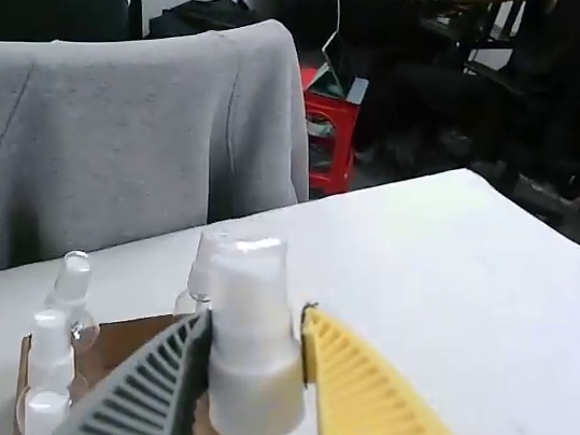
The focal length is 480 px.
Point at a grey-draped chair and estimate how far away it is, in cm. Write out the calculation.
Pixel: (104, 123)
Edge pixels: (105, 43), (116, 243)
Span in pixels = √((116 − 105)² + (243 − 43)²) = 200 px
Real span ≈ 21.7 cm
Depth = focal length × real span / span in pixels = 480 × 21.7 / 200 = 52.1 cm
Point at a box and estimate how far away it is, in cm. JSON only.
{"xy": [126, 338], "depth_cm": 38.9}
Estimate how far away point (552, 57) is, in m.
1.430
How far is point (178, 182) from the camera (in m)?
0.565
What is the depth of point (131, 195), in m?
0.544
